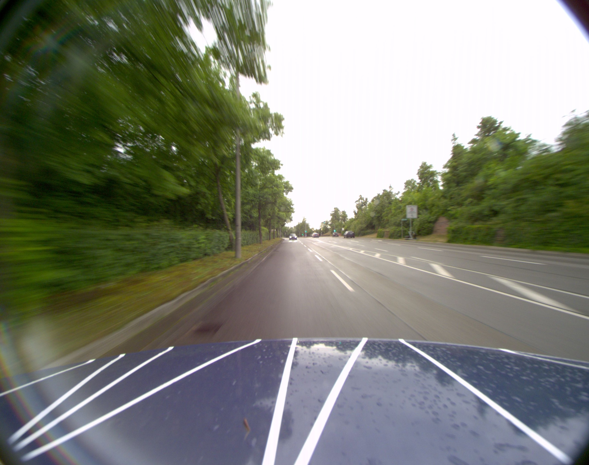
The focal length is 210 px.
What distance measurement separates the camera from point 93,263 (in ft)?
13.2

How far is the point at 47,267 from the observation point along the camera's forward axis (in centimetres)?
337

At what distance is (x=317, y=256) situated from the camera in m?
14.2

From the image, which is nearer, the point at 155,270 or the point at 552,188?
the point at 155,270

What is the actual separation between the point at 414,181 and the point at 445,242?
161 ft

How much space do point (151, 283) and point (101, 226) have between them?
5.58 meters

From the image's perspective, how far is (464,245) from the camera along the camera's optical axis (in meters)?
16.4

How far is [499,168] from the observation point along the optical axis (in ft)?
55.0

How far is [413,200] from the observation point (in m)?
28.5

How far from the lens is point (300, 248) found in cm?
2111

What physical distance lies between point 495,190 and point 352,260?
45.0 ft

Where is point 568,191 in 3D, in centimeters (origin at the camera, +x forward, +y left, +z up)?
(1088, -1438, 230)

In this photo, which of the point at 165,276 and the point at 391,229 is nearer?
the point at 165,276

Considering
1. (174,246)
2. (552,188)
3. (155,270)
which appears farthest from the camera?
(552,188)

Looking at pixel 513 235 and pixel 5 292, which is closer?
pixel 5 292

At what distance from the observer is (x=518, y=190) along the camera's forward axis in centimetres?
1403

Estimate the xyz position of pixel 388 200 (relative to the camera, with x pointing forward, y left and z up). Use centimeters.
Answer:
(4122, -1843, 685)

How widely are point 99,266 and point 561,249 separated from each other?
60.3 feet

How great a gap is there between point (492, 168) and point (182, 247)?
2344 cm

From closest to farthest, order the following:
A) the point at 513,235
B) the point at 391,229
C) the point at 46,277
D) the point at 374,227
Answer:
the point at 46,277
the point at 513,235
the point at 391,229
the point at 374,227

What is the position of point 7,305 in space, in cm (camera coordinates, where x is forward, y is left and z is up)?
(235, 327, -80)

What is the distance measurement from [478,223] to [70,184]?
80.2 ft

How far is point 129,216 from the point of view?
10.4 m
